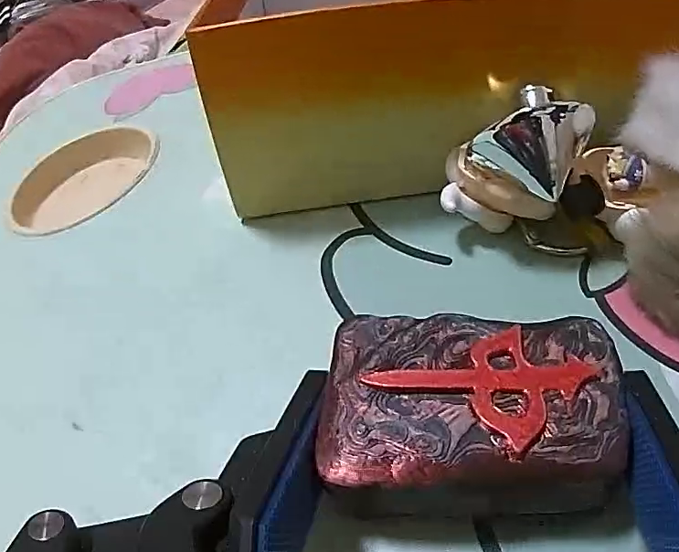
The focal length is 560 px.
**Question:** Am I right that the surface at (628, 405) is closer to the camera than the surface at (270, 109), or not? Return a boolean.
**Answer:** true

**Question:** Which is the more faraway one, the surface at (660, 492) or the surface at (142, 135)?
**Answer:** The surface at (142, 135) is more distant.

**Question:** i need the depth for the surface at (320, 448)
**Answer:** Its depth is about 10.1 cm.

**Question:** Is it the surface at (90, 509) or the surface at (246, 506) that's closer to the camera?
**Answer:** Should be the surface at (246, 506).

